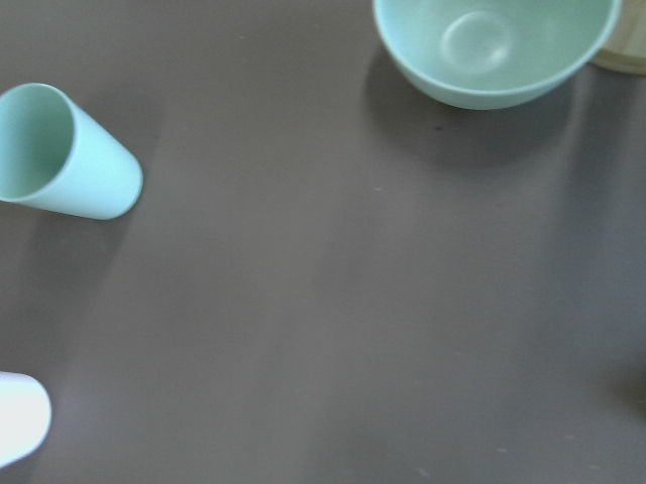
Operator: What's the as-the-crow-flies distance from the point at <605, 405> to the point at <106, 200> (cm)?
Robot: approx. 33.4 centimetres
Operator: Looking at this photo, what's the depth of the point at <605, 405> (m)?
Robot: approx. 0.260 metres
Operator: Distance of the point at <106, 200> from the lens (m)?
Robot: approx. 0.320 metres
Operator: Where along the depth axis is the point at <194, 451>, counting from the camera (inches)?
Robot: approx. 11.9 inches
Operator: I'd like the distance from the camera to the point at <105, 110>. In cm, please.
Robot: approx. 37.3 centimetres
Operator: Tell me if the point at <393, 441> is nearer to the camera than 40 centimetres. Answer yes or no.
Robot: yes
